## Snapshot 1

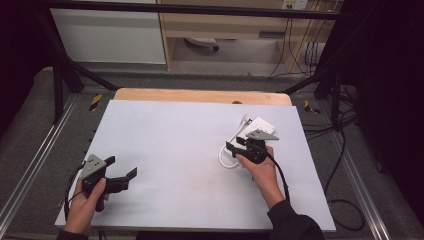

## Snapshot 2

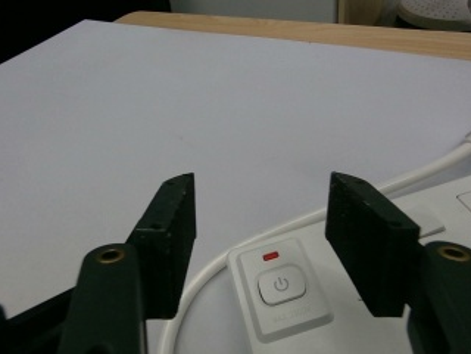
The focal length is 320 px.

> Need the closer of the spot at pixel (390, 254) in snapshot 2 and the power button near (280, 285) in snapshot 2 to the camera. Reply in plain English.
The spot at pixel (390, 254) in snapshot 2, I think.
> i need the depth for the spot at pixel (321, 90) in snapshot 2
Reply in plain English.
0.261 m or so.
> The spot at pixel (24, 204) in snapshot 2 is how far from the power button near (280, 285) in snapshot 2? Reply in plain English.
Estimated: 0.201 m.
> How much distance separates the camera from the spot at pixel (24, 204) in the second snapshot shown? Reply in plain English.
It's 0.230 m away.
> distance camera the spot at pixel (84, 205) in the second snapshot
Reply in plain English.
About 0.217 m.
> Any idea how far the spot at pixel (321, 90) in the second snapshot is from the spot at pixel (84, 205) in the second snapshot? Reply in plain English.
I get 0.200 m.
